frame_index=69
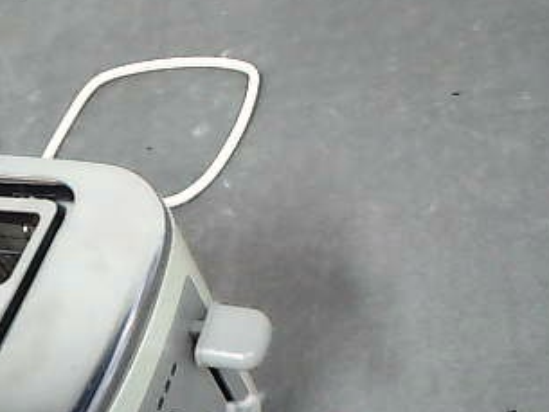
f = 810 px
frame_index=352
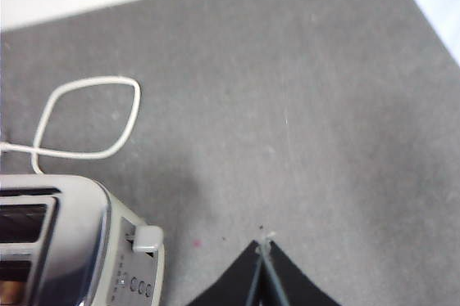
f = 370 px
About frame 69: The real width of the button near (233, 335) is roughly 28 mm.
